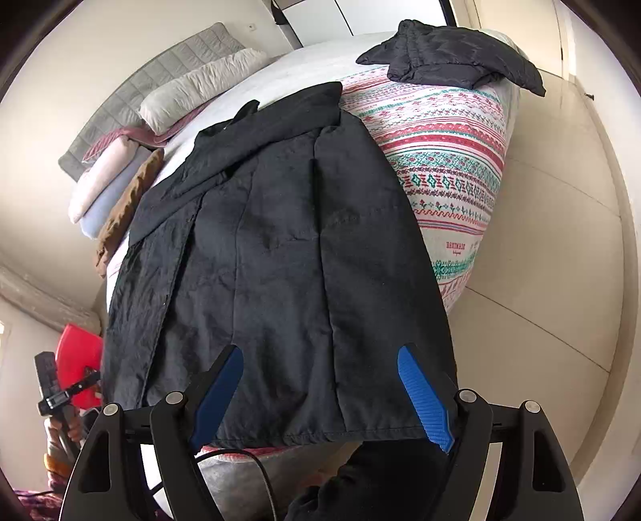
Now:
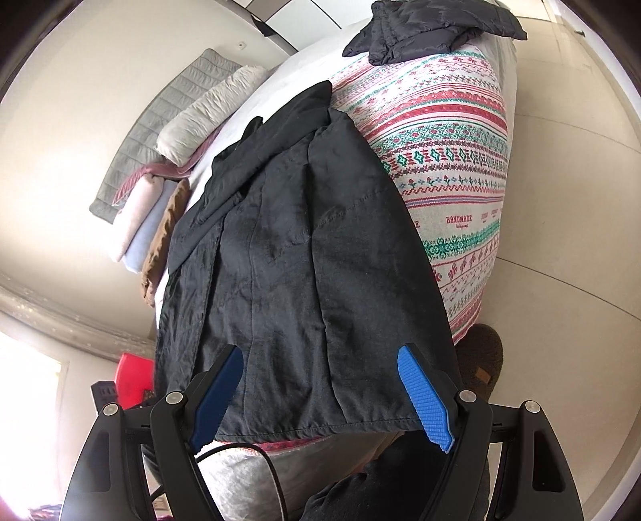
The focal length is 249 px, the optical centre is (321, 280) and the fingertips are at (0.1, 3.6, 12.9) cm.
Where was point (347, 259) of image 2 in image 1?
[362, 265]
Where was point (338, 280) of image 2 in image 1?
[351, 285]
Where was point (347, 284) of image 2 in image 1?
[361, 290]
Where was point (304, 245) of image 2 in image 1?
[311, 242]
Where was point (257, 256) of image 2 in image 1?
[247, 244]
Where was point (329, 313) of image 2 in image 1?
[339, 318]
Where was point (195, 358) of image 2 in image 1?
[156, 344]
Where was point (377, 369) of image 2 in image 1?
[387, 378]
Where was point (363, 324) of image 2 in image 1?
[374, 333]
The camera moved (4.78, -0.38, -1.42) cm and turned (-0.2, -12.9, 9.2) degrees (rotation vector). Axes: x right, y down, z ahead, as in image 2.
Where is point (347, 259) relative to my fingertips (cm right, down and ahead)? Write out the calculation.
Same point in image 1: (362, 265)
Lens distortion: small
With the camera's turn undone = (362, 265) rotated by (0.2, 12.9, -9.2) degrees = (419, 252)
Disparity in x = 419 - 347 = 72 px
Pixels from centre = 419 - 321 = 98 px
Depth = (focal length · move right - pixels from centre · move ahead) / disparity = (249 · 4.78 - 98 · (-1.42)) / 72 = (1190.22 - (-139.16)) / 72 = 1329.38 / 72 = 18.5 cm
Right of the camera = (x - centre x) · depth / focal length = (347 - 321) · 18.5 / 249 = 1.9 cm
Down from the camera = (y - centre y) · depth / focal length = (259 - 280) · 18.5 / 249 = -1.6 cm
Offset = (right, down, depth) - fingertips = (1.9, -1.6, 18.5) - (0.1, 3.6, 12.9) = (1.8, -5.2, 5.6) cm
Would closing now pinch that exact spot? no
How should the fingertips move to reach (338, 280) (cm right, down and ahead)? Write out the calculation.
Same point in image 1: (351, 285)
Lens distortion: small
With the camera's turn undone = (351, 285) rotated by (0.2, 12.9, -9.2) degrees = (411, 275)
Disparity in x = 411 - 338 = 73 px
Pixels from centre = 411 - 321 = 90 px
Depth = (focal length · move right - pixels from centre · move ahead) / disparity = (249 · 4.78 - 90 · (-1.42)) / 73 = (1190.22 - (-127.8)) / 73 = 1318.02 / 73 = 18.1 cm
Right of the camera = (x - centre x) · depth / focal length = (338 - 321) · 18.1 / 249 = 1.2 cm
Down from the camera = (y - centre y) · depth / focal length = (280 - 280) · 18.1 / 249 = 0.0 cm
Offset = (right, down, depth) - fingertips = (1.2, 0.0, 18.1) - (0.1, 3.6, 12.9) = (1.1, -3.6, 5.2) cm
Would closing now pinch that exact spot? no
